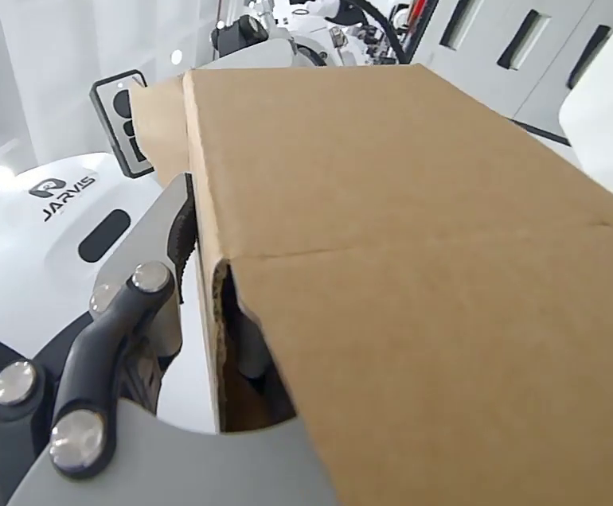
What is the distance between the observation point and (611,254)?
88mm

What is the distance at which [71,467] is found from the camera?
0.180ft

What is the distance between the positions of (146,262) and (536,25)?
1144 mm

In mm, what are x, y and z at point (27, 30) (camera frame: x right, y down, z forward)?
(-2826, -2215, 3120)

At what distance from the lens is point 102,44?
4.01 m

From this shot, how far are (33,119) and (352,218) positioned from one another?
4.81 meters

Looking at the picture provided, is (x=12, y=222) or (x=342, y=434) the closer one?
(x=342, y=434)

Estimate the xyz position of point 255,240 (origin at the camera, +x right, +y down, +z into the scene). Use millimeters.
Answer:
(-11, -2, 76)

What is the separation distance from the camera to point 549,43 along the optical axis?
0.93m

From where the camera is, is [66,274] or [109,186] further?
[109,186]

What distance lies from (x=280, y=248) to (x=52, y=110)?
4956 millimetres

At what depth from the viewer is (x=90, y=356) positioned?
2.63 inches

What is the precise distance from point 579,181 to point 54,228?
1.190 ft

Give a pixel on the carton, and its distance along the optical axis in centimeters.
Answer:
(438, 254), 8.1 centimeters

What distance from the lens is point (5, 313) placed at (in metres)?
0.29

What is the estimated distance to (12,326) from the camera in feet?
0.95

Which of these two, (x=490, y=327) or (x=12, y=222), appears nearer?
(x=490, y=327)

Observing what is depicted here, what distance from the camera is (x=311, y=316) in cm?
7.0
